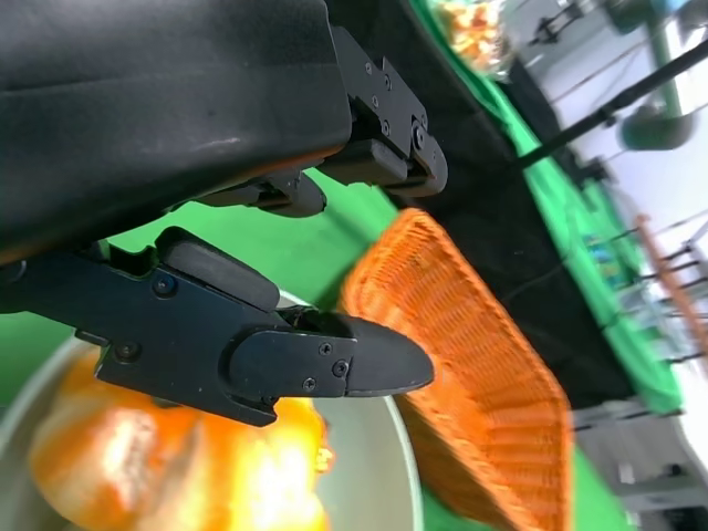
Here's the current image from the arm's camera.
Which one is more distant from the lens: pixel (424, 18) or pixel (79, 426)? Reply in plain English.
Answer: Pixel (424, 18) is the more distant one.
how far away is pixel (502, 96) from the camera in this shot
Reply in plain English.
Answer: I'd say 1.019 m.
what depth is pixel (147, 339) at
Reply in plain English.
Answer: I'd say 0.071 m.
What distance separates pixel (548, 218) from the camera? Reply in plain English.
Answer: Maybe 0.865 m.
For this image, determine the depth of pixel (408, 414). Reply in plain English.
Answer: It's roughly 0.326 m from the lens.
